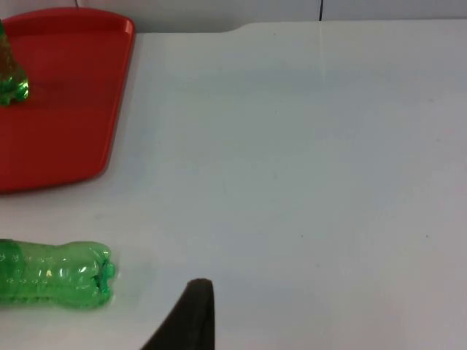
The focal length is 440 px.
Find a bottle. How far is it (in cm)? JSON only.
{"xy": [68, 275], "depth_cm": 39.7}
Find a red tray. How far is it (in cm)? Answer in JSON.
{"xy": [74, 51], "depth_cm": 69.6}
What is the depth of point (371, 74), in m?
0.62
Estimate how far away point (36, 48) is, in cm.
70.7
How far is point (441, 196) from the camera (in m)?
0.48
